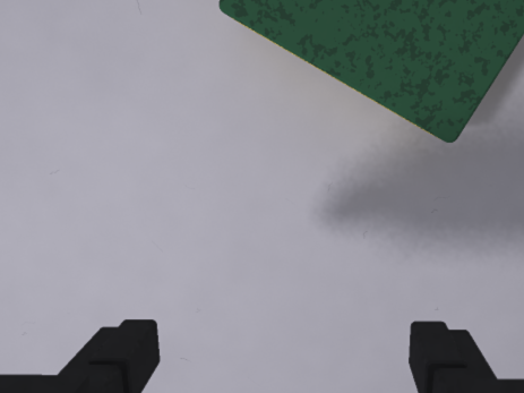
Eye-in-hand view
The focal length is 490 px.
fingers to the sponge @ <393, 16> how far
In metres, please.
The fingertips are 0.108 metres from the sponge @ <393, 16>.
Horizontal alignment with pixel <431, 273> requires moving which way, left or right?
It's right for pixel <431, 273>.
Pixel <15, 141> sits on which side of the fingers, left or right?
Left, I think.
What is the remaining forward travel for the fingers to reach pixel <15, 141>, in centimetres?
9.6 centimetres forward.
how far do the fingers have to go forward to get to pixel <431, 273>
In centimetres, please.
Still 9.2 centimetres.
